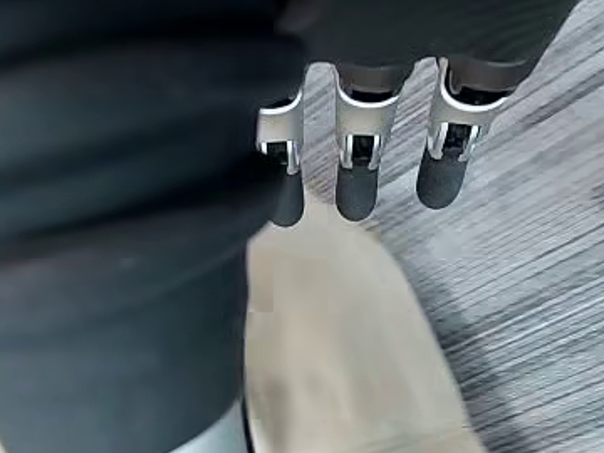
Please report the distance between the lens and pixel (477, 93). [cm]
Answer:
~12.9 cm
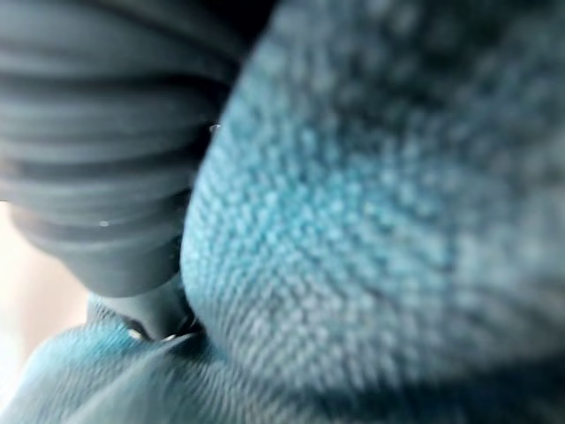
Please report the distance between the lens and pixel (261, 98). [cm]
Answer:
~4.5 cm
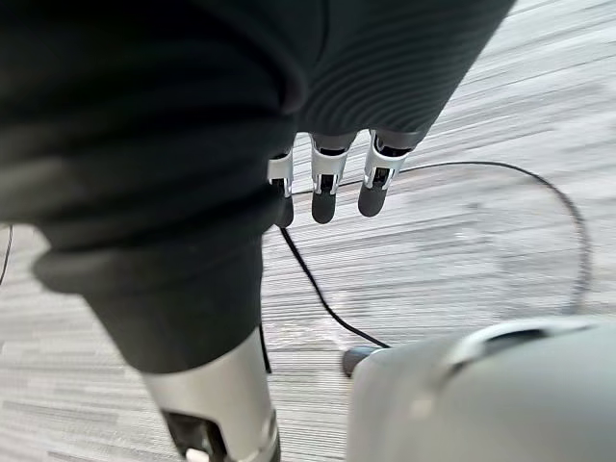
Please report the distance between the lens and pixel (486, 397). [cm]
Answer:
~15.1 cm
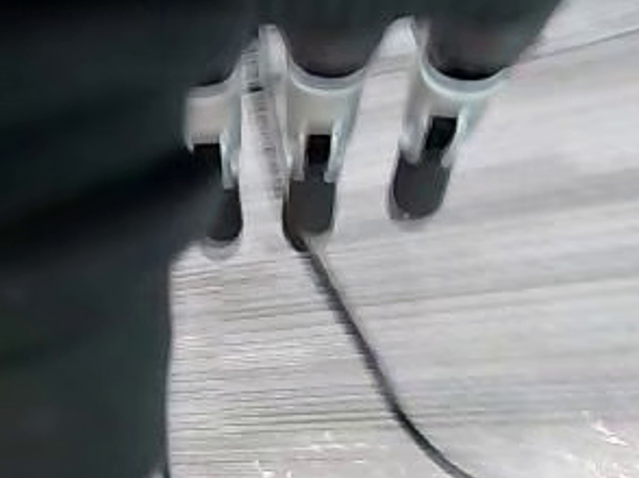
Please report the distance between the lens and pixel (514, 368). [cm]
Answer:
~54.5 cm
